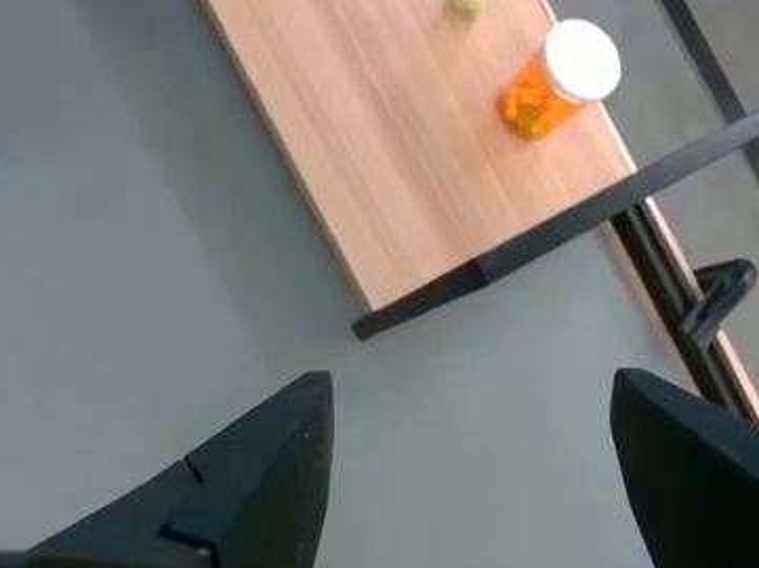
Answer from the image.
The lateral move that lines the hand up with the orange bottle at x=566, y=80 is 0.062 m right.
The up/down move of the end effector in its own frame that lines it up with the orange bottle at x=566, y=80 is 0.033 m up.
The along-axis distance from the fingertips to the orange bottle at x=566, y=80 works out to 0.271 m.
